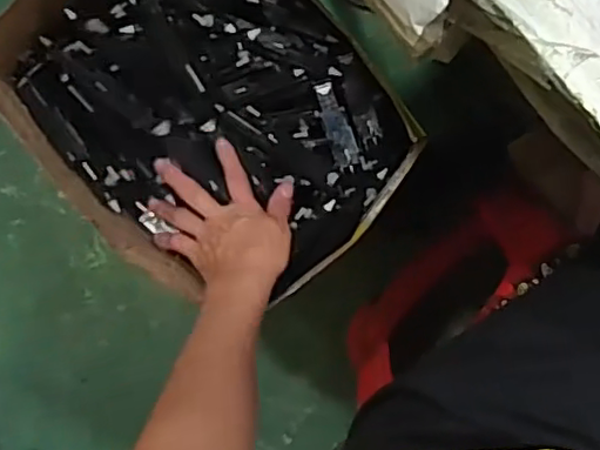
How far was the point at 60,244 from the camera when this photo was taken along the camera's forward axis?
1038 millimetres

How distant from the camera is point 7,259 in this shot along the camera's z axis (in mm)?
1040

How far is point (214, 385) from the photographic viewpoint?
42.6 cm

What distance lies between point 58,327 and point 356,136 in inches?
23.71

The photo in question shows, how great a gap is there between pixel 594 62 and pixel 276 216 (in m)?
0.36

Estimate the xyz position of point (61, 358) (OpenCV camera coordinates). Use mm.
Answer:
(-305, 180, 1040)

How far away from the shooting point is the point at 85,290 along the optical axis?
1045 mm

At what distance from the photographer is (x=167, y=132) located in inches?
24.29

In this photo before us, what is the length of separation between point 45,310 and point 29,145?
485mm

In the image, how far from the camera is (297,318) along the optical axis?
3.314ft

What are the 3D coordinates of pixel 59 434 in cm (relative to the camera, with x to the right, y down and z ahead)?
(-30.6, 28.1, 103.8)

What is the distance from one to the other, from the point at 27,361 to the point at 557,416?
836 mm

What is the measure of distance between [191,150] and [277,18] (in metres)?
0.14

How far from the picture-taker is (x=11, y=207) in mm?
1040

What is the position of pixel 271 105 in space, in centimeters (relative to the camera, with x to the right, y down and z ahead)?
(-2.0, -10.9, 63.4)

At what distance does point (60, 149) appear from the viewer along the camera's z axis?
2.095 feet

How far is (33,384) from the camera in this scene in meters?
1.04
